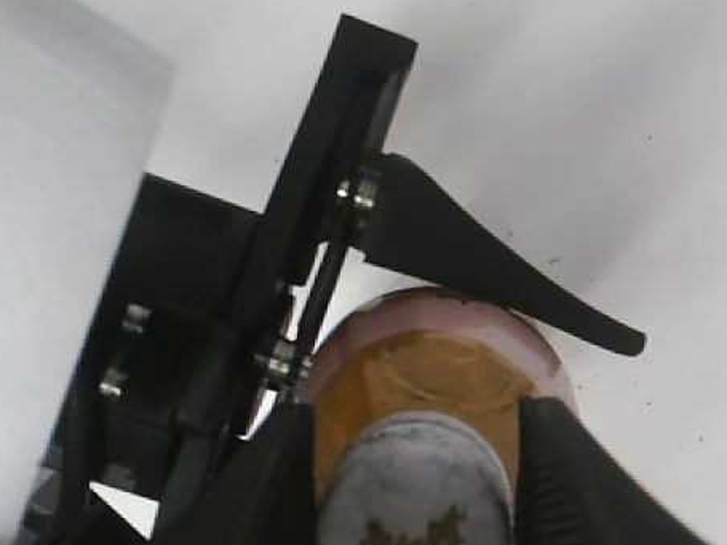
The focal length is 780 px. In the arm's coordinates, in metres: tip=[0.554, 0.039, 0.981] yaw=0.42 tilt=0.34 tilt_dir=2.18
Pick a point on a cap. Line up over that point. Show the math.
Cap: pixel (414, 542)
Going straight down, the gripper lands at: (419, 461)
Error right in the image ~ 0.000 m
Error up in the image ~ -0.008 m
Image right, in the arm's axes = (cos(yaw), sin(yaw)) = (cos(0.42), sin(0.42)) = (0.913, 0.408)
Image up, in the arm's axes = (-sin(yaw), cos(yaw)) = (-0.408, 0.913)
Move = error right * image right + error up * image up = 0.000 * (0.913, 0.408) + (-0.008) * (-0.408, 0.913) = (0.003, -0.007) m
Target = tip + move = (0.554, 0.039) + (0.003, -0.007) = (0.557, 0.032) m
Distance to move = sqrt(0.003**2 + (-0.007)**2) = 0.008 m
Lined up to begin with (within 0.02 m)? 0.008 < 0.02, so yes
